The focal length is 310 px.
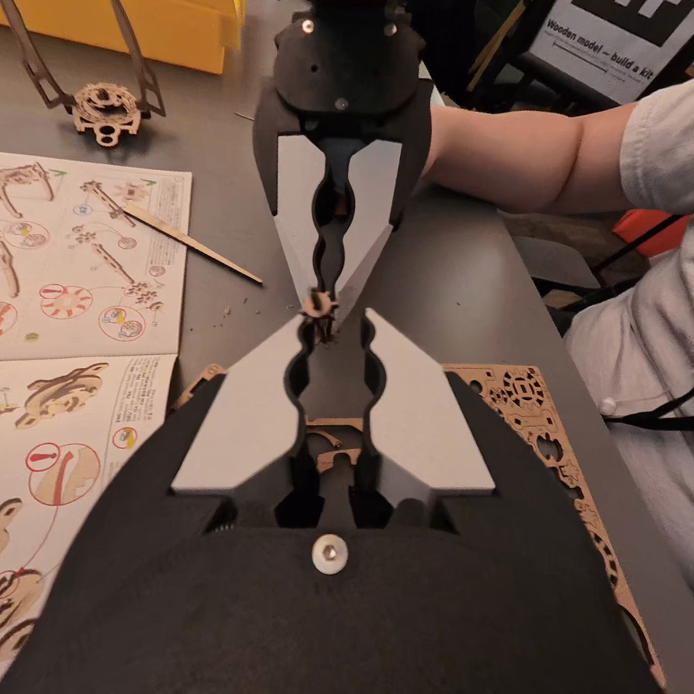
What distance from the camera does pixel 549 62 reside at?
0.530m

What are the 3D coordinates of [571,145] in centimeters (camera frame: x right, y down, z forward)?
(22.2, -20.1, 30.7)

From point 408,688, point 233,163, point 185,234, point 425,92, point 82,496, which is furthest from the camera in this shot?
point 233,163

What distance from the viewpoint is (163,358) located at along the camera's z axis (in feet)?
0.520

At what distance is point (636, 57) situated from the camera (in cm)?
46.5

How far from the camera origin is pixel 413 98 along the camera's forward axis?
0.502 feet

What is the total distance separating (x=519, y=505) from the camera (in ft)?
0.204

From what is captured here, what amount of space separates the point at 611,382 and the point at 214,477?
1.291ft

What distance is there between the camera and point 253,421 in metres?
0.079

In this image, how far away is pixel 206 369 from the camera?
16.4 cm

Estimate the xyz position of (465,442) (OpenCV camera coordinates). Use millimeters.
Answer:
(28, 22, 74)

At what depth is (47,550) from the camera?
0.110m

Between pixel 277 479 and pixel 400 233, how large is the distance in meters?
0.241

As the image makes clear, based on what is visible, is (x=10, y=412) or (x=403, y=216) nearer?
(x=10, y=412)

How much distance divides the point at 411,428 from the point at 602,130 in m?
0.400

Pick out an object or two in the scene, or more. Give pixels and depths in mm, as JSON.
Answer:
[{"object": "gear", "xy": [316, 306], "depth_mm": 132}, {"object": "open instruction booklet", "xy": [72, 251], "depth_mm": 176}, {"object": "grey table", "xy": [449, 290], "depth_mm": 248}, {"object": "wooden stick", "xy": [195, 243], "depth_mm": 198}, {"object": "part-built model", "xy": [104, 112], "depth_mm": 219}, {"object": "yellow bin", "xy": [152, 21], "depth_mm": 261}]

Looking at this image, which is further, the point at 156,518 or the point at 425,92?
the point at 425,92

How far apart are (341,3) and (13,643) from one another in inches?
11.35
